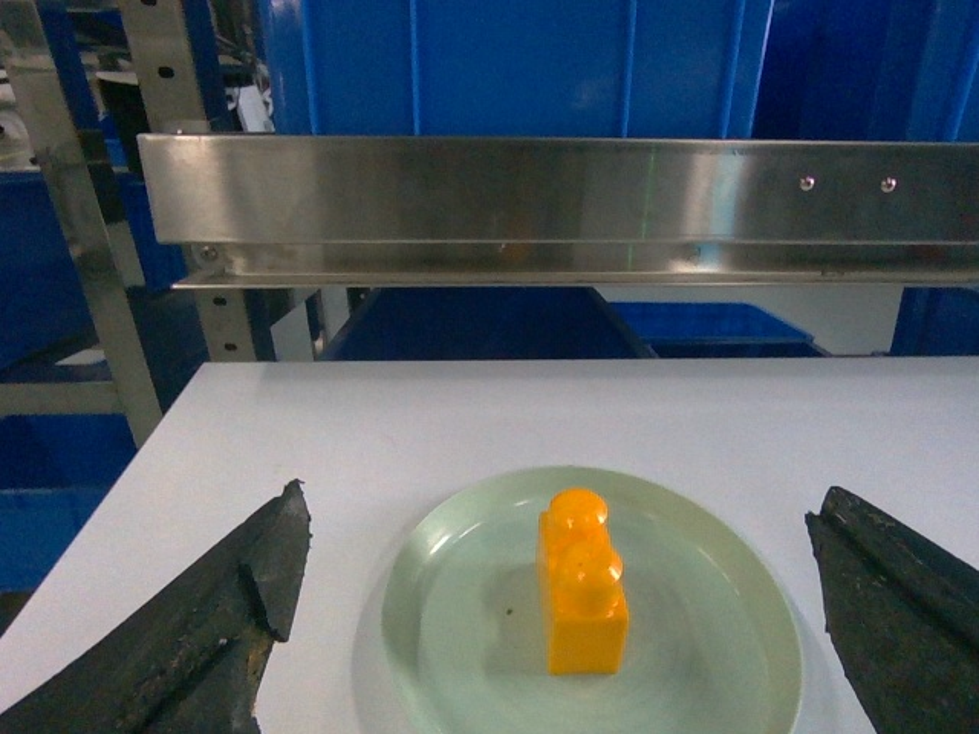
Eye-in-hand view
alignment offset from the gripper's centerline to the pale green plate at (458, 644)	0.03 m to the left, then 0.17 m down
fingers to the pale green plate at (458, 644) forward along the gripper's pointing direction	0.10 m
